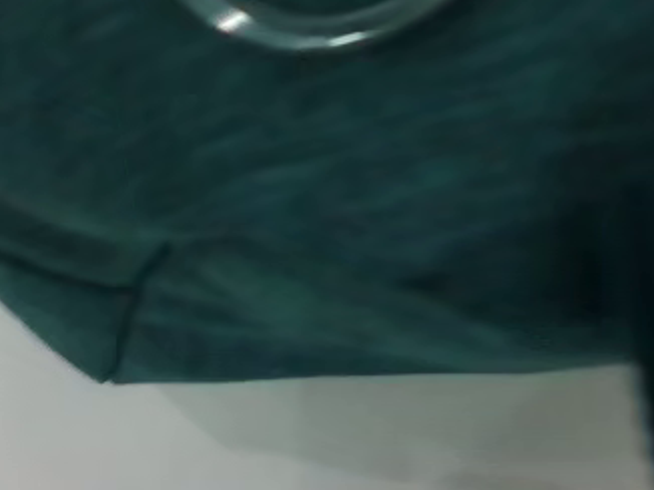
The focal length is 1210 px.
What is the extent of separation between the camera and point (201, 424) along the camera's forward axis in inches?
10.44

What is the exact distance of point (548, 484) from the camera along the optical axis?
254mm

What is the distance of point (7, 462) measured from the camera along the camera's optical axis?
268 mm

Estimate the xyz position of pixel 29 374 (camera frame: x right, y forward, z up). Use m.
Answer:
(-0.065, 0.272, -0.028)

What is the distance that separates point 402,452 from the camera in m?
0.258

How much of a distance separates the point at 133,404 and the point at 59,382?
0.017 m

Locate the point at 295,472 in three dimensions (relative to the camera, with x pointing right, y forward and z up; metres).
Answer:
(-0.006, 0.260, -0.048)

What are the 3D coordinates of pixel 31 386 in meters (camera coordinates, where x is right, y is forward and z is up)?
(-0.064, 0.272, -0.031)

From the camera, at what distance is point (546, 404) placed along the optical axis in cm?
25.7

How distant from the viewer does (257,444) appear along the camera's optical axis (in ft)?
0.862

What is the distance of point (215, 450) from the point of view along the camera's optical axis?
10.37 inches

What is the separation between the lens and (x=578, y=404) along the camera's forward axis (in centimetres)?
25.7

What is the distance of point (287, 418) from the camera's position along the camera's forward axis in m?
0.263
